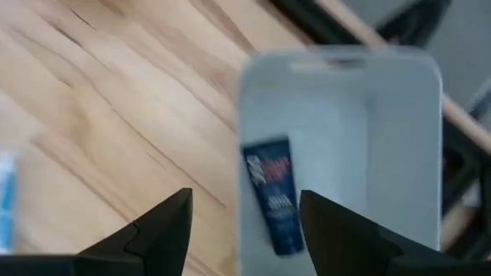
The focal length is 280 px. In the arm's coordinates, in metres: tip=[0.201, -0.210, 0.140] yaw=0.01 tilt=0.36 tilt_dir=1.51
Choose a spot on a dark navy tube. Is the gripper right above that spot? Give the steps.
Dark navy tube: at (267, 156)
Spot straight below the gripper: (227, 173)
Offset right in the picture ≈ 0.036 m
Offset up in the picture ≈ 0.017 m
Picture right, in the arm's axes = (cos(yaw), sin(yaw)) = (cos(0.01), sin(0.01)) = (1.000, 0.010)
Picture up, in the arm's axes = (-sin(yaw), cos(yaw)) = (-0.010, 1.000)
Move = offset right × picture right + offset up × picture up = 0.036 × (1.000, 0.010) + 0.017 × (-0.010, 1.000) = (0.036, 0.017) m
New position = tip + move = (0.201, -0.210) + (0.036, 0.017) = (0.237, -0.193) m
Distance to move = √(0.036² + 0.017²) = 0.040 m
Lined up (within 0.02 m)? 0.040 ≥ 0.02, so no
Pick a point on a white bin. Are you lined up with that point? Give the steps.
White bin: at (352, 107)
Spot straight below the gripper: (227, 173)
Offset right in the picture ≈ 0.119 m
Offset up in the picture ≈ 0.064 m
Picture right, in the arm's axes = (cos(yaw), sin(yaw)) = (cos(0.01), sin(0.01)) = (1.000, 0.010)
Picture up, in the arm's axes = (-sin(yaw), cos(yaw)) = (-0.010, 1.000)
Move = offset right × picture right + offset up × picture up = 0.119 × (1.000, 0.010) + 0.064 × (-0.010, 1.000) = (0.118, 0.065) m
New position = tip + move = (0.201, -0.210) + (0.118, 0.065) = (0.319, -0.145) m
Distance to move = √(0.118² + 0.065²) = 0.135 m
Lined up (within 0.02 m)? 0.135 ≥ 0.02, so no
